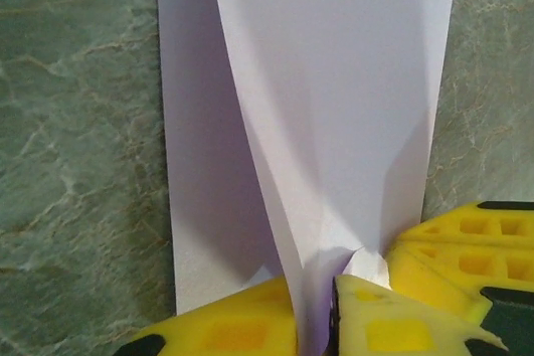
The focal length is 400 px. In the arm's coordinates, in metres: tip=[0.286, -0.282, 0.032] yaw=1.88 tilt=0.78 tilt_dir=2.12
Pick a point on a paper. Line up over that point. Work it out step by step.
Paper: pixel (335, 3)
Going straight down, the gripper lands at: (272, 265)
Offset right in the picture: about 0.024 m
Offset up in the picture: about 0.067 m
Picture right, in the arm's axes = (cos(yaw), sin(yaw)) = (cos(1.88), sin(1.88)) = (-0.304, 0.953)
Picture up, in the arm's axes = (-sin(yaw), cos(yaw)) = (-0.953, -0.304)
Move = offset right * picture right + offset up * picture up = 0.024 * (-0.304, 0.953) + 0.067 * (-0.953, -0.304) = (-0.071, 0.003) m
Goal = tip + move = (0.286, -0.282) + (-0.071, 0.003) = (0.215, -0.279) m
Length of the move = sqrt((-0.071)^2 + 0.003^2) = 0.071 m
Lined up before the move (within 0.02 m)? 0.071 >= 0.02, so no
